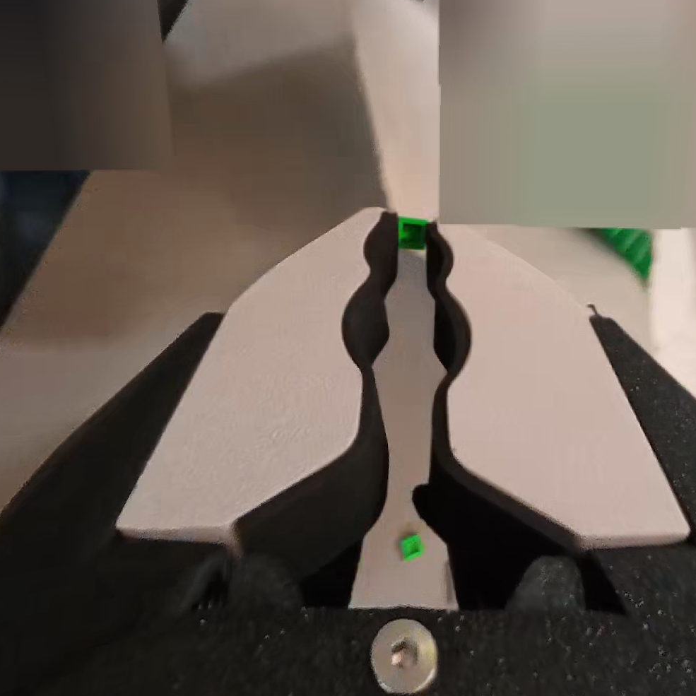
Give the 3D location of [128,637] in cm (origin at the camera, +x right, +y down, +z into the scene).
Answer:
(-2.0, 2.6, 6.1)

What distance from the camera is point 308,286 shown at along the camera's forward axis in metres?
0.10

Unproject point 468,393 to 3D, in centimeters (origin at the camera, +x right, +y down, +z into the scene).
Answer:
(1.7, 0.5, 8.1)

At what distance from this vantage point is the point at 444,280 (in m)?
0.10

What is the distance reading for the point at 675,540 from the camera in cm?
6.3

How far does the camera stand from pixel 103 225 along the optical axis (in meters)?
0.24

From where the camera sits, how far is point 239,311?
98 millimetres

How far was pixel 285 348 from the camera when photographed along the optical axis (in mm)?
90

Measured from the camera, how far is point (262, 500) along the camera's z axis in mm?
71

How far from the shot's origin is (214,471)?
0.07 meters

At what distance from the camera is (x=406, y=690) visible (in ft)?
0.18

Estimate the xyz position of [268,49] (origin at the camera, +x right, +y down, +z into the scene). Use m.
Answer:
(-0.037, -0.144, 0.258)
